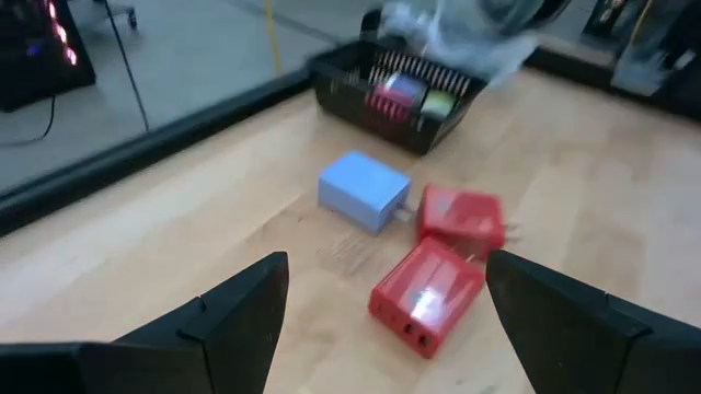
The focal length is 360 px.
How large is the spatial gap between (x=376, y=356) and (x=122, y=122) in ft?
6.663

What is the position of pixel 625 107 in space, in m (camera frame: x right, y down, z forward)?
(0.353, -0.121, 0.455)

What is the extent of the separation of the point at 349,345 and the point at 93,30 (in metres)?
3.276

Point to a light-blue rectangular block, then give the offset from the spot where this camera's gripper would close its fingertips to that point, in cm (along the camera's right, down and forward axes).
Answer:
[365,188], offset (-0.2, -2.8, 14.4)

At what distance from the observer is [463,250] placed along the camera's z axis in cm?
24.2

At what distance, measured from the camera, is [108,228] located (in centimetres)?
23.7

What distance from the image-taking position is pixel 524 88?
467mm

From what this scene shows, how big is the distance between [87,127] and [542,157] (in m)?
2.040

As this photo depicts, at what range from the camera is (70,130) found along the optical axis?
1.677 metres

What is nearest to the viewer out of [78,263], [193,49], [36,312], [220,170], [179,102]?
[36,312]

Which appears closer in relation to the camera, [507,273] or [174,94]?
[507,273]

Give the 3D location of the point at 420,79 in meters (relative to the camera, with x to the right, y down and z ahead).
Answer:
(0.073, -0.133, 0.388)

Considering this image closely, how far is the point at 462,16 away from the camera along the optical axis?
408 millimetres

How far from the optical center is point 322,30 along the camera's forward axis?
301.4 centimetres

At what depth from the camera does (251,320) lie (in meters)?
0.078

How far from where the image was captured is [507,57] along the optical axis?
0.434 m

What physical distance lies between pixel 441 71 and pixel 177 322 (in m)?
0.368

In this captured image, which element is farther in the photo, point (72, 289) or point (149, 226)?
point (149, 226)

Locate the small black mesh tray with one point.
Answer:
(400, 97)
